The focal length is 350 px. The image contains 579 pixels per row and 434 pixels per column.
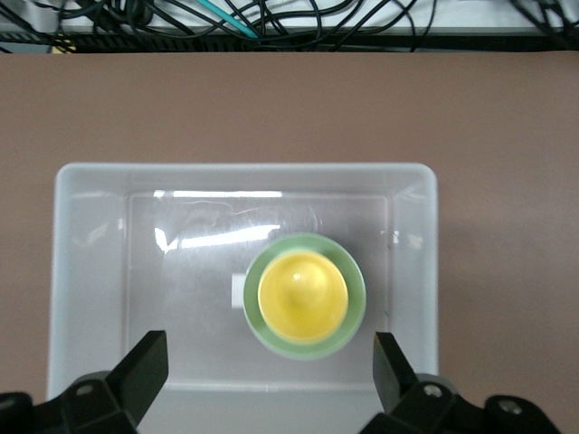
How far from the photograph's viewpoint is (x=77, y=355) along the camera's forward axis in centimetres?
32.2

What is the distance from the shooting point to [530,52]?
39.5cm

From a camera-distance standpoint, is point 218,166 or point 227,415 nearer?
point 218,166

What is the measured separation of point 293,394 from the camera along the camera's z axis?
379 mm

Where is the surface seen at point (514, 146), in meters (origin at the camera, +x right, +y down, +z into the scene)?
(0.248, -0.083, 0.389)

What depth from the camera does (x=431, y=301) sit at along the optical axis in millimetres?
287

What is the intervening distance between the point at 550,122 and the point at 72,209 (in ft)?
1.649

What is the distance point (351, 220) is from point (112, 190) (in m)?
0.255

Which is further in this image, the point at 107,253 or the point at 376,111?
the point at 376,111

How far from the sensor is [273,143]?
0.394 m

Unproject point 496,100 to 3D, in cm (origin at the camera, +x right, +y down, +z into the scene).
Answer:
(23.0, -13.6, 39.2)

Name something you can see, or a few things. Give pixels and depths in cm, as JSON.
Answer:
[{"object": "box", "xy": [91, 173], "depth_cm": 30.9}, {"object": "cup", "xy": [302, 296], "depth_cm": 30.8}, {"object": "bowl", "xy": [355, 303], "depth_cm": 33.4}]

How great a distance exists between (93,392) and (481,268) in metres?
0.387

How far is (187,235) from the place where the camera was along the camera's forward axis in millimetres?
391

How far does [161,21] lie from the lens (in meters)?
0.411

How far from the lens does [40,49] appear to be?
431 mm

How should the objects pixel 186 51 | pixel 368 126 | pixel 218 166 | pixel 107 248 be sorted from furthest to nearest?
pixel 186 51 > pixel 368 126 > pixel 107 248 > pixel 218 166

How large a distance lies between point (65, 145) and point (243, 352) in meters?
0.311
